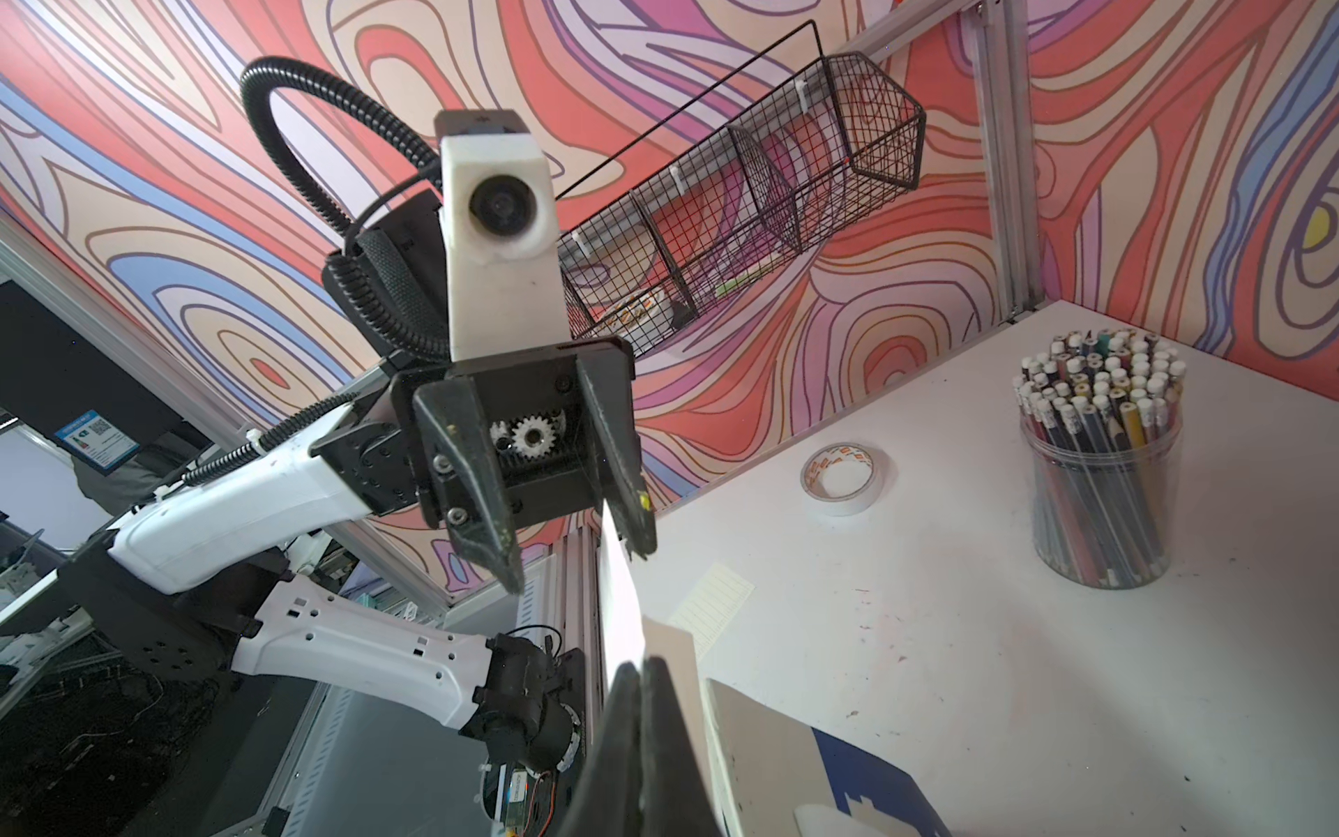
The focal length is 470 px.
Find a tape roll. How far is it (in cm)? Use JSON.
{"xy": [839, 475], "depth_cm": 59.3}
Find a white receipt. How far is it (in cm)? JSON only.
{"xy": [718, 597], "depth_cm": 56.3}
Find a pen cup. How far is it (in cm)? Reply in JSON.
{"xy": [1104, 498], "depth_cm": 33.4}
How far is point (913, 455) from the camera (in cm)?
56.5
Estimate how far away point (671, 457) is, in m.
0.75
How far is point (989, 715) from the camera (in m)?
0.36
